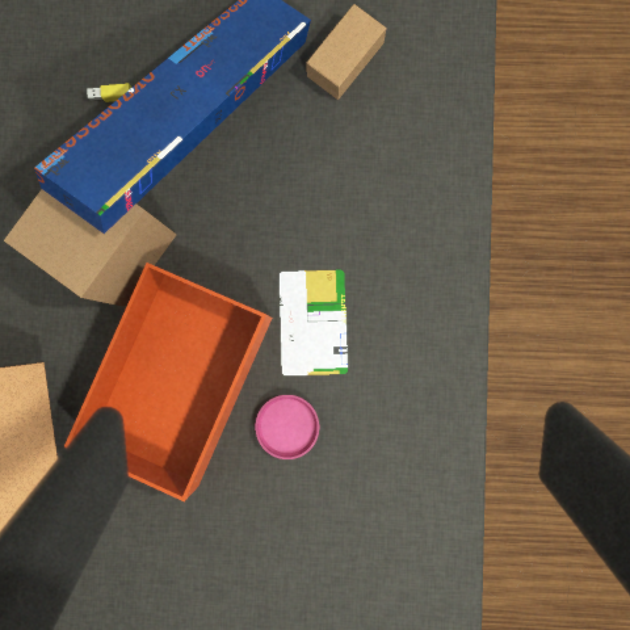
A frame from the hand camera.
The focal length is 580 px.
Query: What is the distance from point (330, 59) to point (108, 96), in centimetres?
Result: 18.7
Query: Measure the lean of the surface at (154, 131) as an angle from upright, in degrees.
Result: 66
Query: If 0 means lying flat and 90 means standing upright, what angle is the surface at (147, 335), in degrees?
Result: 1
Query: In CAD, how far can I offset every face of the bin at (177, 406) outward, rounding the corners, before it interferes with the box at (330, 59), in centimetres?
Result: 19.1
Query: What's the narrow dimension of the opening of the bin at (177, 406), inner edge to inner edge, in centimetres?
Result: 9.4
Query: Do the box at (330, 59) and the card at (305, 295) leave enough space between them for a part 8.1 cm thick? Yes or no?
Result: Yes.
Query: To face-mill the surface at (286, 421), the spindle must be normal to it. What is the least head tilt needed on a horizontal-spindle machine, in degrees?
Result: 90
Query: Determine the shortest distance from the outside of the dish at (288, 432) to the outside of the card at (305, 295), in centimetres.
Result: 1.6
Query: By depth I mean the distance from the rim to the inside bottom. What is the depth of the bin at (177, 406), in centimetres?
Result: 4.6
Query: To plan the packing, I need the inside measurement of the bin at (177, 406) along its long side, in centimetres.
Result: 14.6
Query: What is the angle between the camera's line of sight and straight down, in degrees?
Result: 4
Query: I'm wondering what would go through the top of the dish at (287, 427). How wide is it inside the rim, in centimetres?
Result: 4.8
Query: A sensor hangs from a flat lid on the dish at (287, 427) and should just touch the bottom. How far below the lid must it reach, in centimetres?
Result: 0.6
